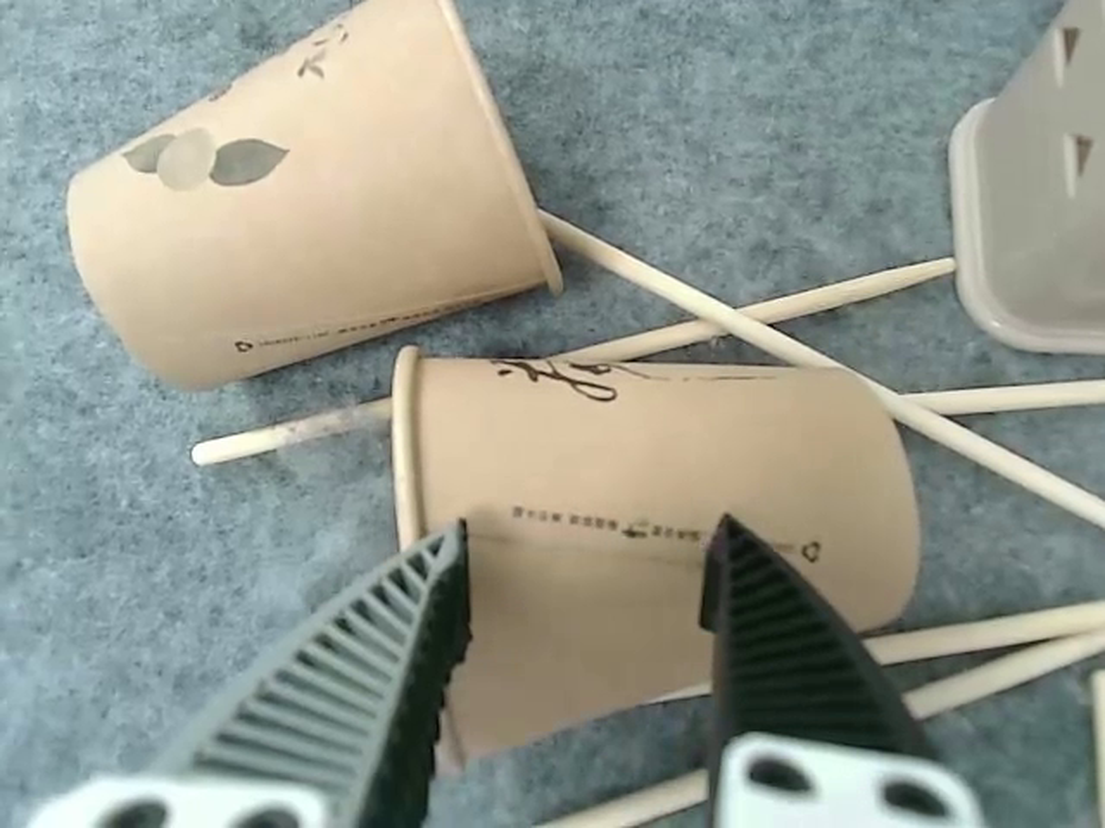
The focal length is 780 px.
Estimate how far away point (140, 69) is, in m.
0.21
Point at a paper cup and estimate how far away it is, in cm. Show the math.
Position in the image: (672, 502)
Endpoints: (628, 364), (689, 693)
Apparent span = sqrt((689 - 628)^2 + (693 - 364)^2) = 335 px
Actual span ≈ 6.2 cm
Distance = focal length * actual span / apparent span = 780 * 6.2 / 335 = 14.4 cm
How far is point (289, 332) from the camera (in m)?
0.16
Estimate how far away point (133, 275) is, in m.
0.15
